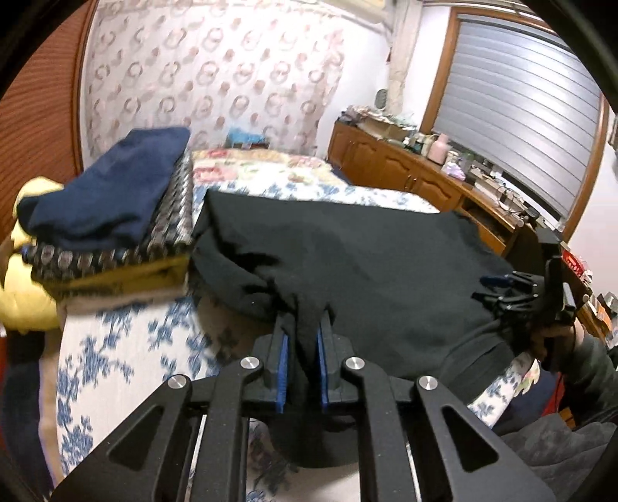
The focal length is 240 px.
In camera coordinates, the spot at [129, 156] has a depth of 9.0 in.
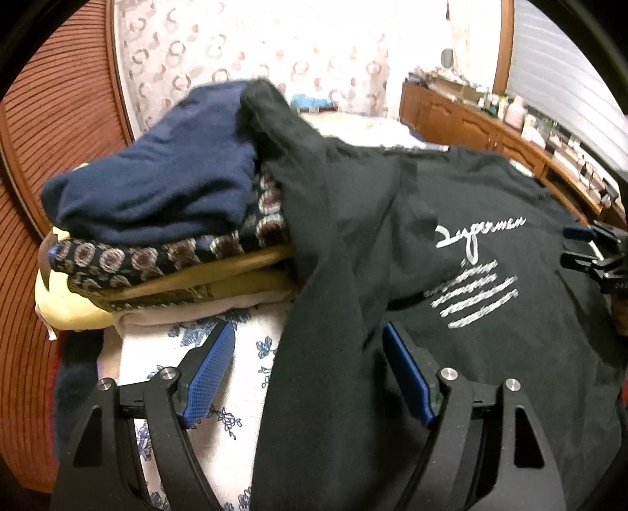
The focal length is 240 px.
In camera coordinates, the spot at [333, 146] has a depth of 8.0 in.
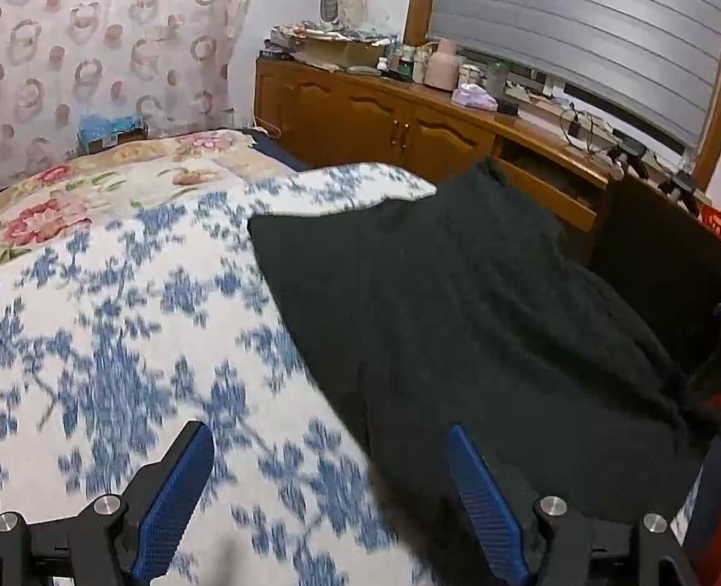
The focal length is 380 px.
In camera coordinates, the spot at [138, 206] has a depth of 32.2 in.
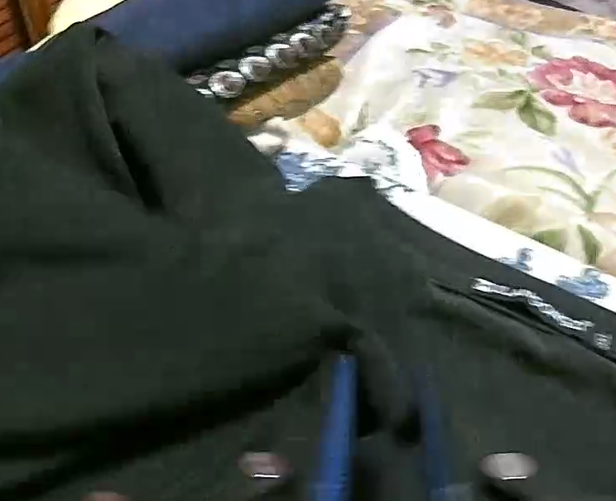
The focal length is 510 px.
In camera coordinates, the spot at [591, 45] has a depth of 35.3 in.
